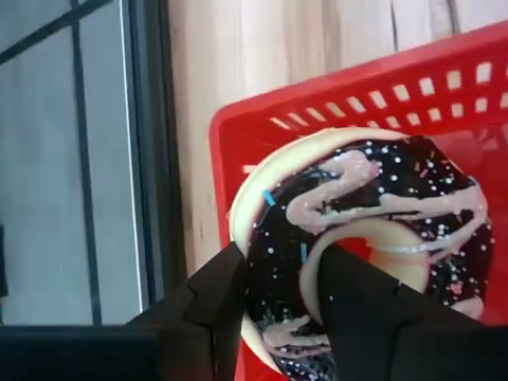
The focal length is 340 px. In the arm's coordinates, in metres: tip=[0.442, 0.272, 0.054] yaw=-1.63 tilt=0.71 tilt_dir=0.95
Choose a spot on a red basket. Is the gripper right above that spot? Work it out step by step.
Red basket: at (485, 90)
Where the gripper would land: (282, 253)
Offset right in the picture ≈ 0.053 m
Offset up in the picture ≈ 0.052 m
Picture right, in the arm's axes = (cos(yaw), sin(yaw)) = (cos(-1.63), sin(-1.63)) = (-0.059, -0.998)
Picture up, in the arm's axes = (-sin(yaw), cos(yaw)) = (0.998, -0.059)
Move = offset right × picture right + offset up × picture up = 0.053 × (-0.059, -0.998) + 0.052 × (0.998, -0.059) = (0.049, -0.056) m
New position = tip + move = (0.442, 0.272) + (0.049, -0.056) = (0.491, 0.216) m
Distance to move = √(0.049² + (-0.056)²) = 0.074 m
Lined up (within 0.02 m)? 0.074 ≥ 0.02, so no
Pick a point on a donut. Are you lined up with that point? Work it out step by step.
Donut: at (362, 183)
Where the gripper would land: (282, 253)
Offset right in the picture ≈ 0.028 m
Offset up in the picture ≈ 0.022 m
Picture right, in the arm's axes = (cos(yaw), sin(yaw)) = (cos(-1.63), sin(-1.63)) = (-0.059, -0.998)
Picture up, in the arm's axes = (-sin(yaw), cos(yaw)) = (0.998, -0.059)
Move = offset right × picture right + offset up × picture up = 0.028 × (-0.059, -0.998) + 0.022 × (0.998, -0.059) = (0.020, -0.029) m
New position = tip + move = (0.442, 0.272) + (0.020, -0.029) = (0.462, 0.243) m
Distance to move = √(0.020² + (-0.029)²) = 0.035 m
Lined up (within 0.02 m)? 0.035 ≥ 0.02, so no
